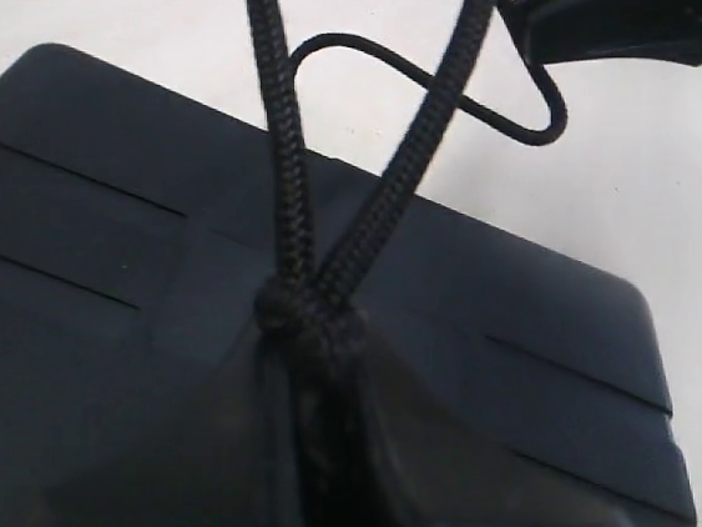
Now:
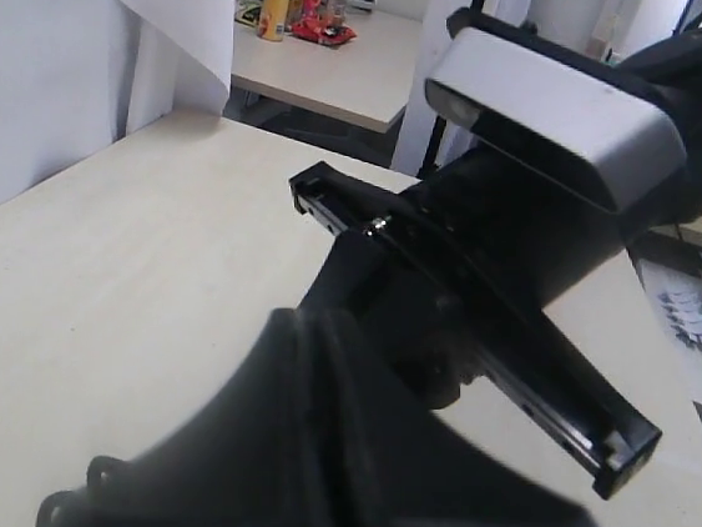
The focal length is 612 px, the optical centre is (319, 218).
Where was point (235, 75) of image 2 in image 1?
out of view
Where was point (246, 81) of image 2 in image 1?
out of view
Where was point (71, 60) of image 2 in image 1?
out of view
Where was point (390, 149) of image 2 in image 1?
out of view
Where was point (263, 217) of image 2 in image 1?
out of view
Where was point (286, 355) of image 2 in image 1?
on the gripper
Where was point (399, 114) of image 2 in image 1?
out of view
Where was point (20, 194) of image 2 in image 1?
out of view
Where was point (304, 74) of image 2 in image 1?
out of view
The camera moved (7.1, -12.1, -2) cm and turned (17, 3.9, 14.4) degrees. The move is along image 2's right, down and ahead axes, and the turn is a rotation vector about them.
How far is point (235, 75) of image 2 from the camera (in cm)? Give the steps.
Same point in image 1: out of view, so can't triangulate
Depth ≈ 127.6 cm
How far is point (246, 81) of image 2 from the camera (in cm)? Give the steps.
Same point in image 1: out of view, so can't triangulate
Depth ≈ 126.8 cm
